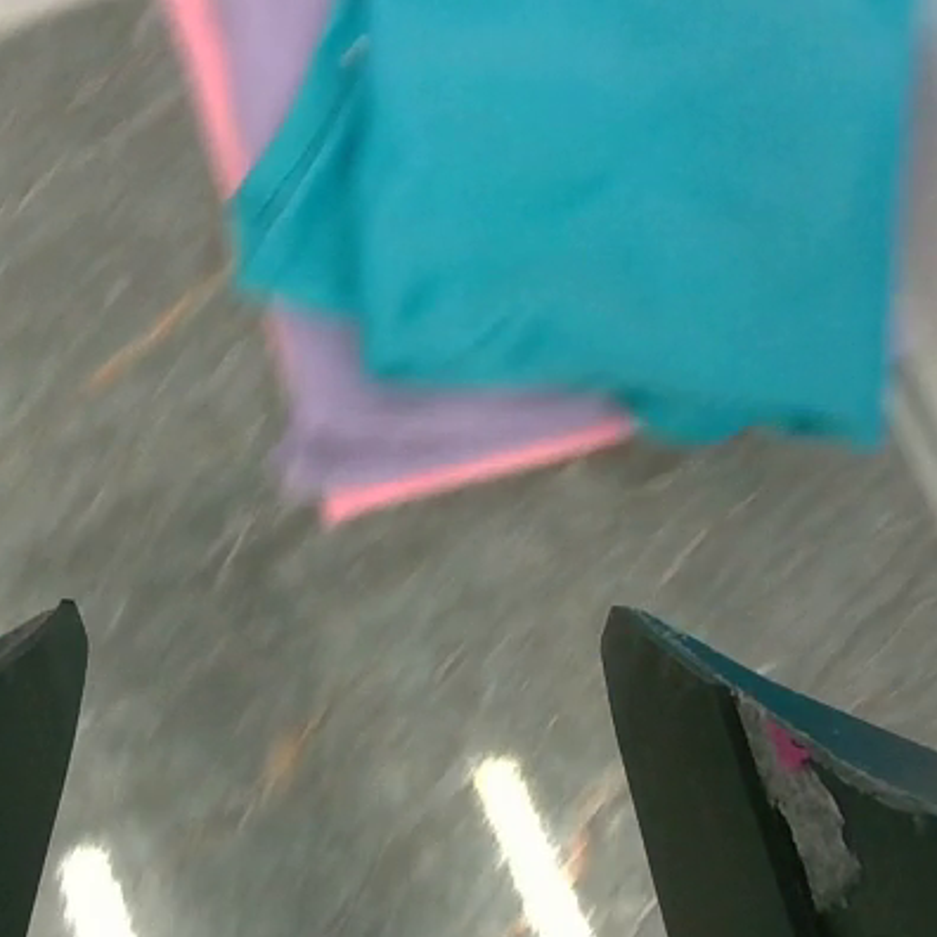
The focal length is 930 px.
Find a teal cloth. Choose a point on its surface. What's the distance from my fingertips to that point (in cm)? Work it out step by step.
Where the fingertips would meet: pixel (343, 633), depth: about 14.9 cm
Teal cloth: pixel (573, 159), depth: about 30.6 cm
Ahead = object depth - fingertip depth = 30.6 - 14.9 = 15.7 cm
Right of the fingertips: about 7.4 cm
Down from the fingertips: about -13.5 cm
Straight-line distance = sqrt(ahead^2 + right^2 + down^2) = sqrt(15.7^2 + 7.4^2 + (-13.5)^2) = 22.0 cm
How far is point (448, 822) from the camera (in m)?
0.342
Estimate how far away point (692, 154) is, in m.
0.304
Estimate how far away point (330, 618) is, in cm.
35.5
